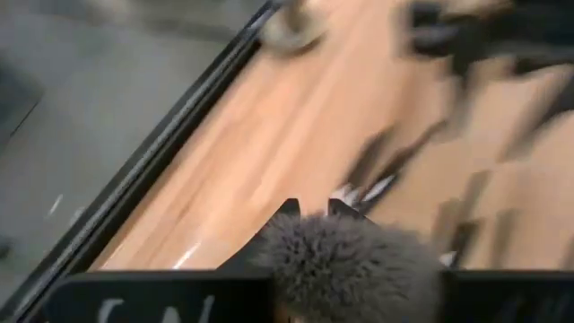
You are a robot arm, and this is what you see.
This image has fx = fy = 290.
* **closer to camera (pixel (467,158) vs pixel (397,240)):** Pixel (397,240).
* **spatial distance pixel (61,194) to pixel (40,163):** 0.328 metres.
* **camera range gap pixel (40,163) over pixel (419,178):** 1.371 metres.
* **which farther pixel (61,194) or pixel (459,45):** Pixel (61,194).
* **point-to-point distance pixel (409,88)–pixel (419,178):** 0.137 metres.
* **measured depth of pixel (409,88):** 0.385 metres.
